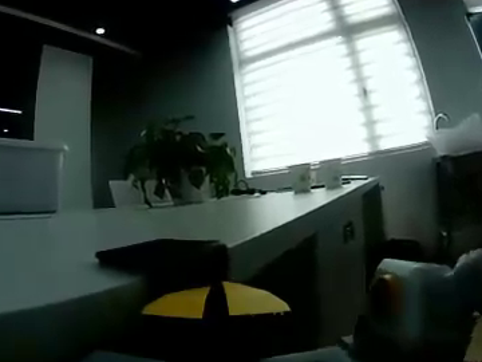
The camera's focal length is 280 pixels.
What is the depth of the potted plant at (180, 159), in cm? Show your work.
Real span ≈ 40.6 cm
Edges: (124, 164), (234, 156)
Span in the image = √((234 - 124)² + (164 - 156)²) = 110 px
Depth = focal length × real span / span in the image = 280 × 40.6 / 110 = 103.3 cm
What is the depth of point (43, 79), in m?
2.728
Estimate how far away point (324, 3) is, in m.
2.349
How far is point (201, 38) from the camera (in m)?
3.251
